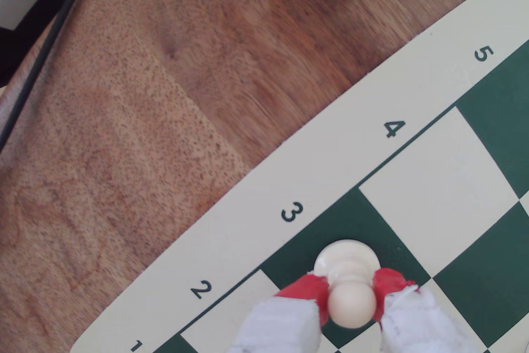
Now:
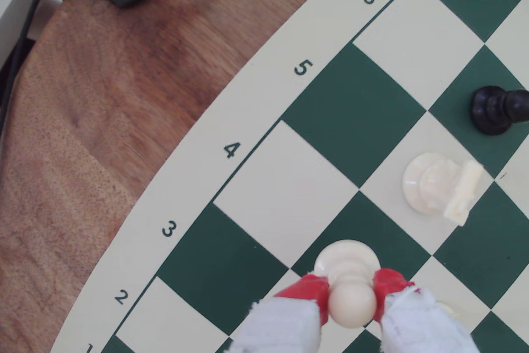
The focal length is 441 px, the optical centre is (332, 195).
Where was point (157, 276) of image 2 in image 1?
[260, 270]
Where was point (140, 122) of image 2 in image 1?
[273, 69]
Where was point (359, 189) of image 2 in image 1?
[519, 200]
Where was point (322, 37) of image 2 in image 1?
[505, 25]
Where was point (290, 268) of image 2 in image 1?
[432, 277]
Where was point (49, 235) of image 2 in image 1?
[103, 195]
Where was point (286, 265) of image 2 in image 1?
[429, 274]
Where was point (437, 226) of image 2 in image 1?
out of view
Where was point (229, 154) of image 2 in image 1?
[390, 133]
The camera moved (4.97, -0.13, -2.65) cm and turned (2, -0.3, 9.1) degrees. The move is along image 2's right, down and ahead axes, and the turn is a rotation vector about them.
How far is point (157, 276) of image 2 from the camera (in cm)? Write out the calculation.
Match in image 1: (260, 270)
Lens distortion: too large to triangulate
Estimated depth ~ 15.2 cm
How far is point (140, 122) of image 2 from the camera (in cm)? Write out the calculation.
Match in image 1: (273, 69)
Lens distortion: too large to triangulate
Estimated depth ~ 14.6 cm
